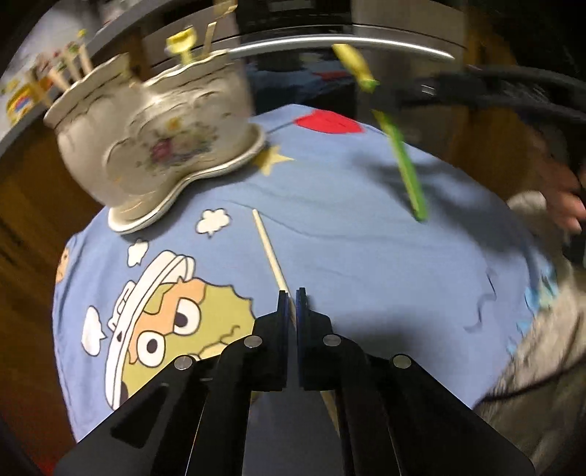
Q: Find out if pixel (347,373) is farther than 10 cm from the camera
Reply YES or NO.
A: NO.
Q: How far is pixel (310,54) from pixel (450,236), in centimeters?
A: 50.2 cm.
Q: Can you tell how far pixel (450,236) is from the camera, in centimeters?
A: 14.0 cm.
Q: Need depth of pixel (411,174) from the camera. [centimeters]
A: 13.6 cm.
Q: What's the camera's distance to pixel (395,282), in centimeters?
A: 13.0 cm.
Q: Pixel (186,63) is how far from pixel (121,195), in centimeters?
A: 13.3 cm.
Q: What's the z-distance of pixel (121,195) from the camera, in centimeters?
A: 14.0 cm.
